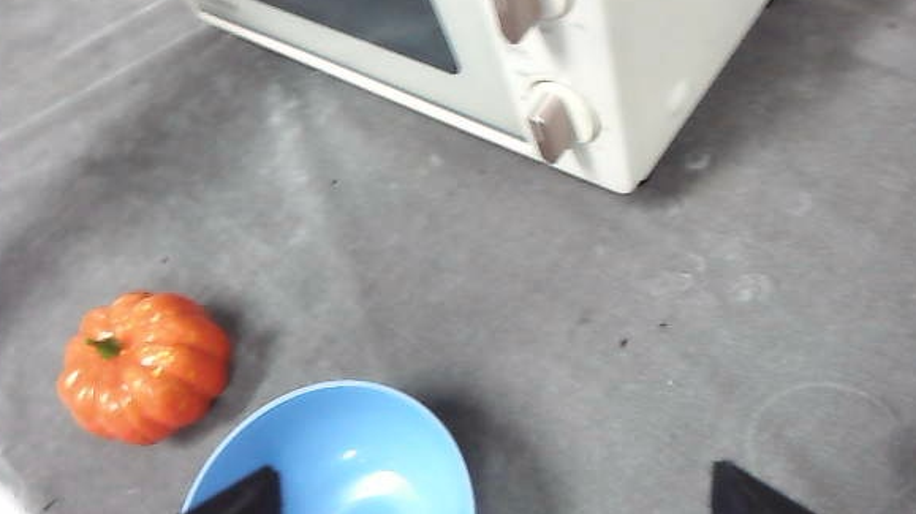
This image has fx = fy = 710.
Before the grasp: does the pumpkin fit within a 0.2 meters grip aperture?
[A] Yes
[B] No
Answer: [A]
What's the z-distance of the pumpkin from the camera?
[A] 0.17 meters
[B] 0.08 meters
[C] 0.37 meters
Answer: [C]
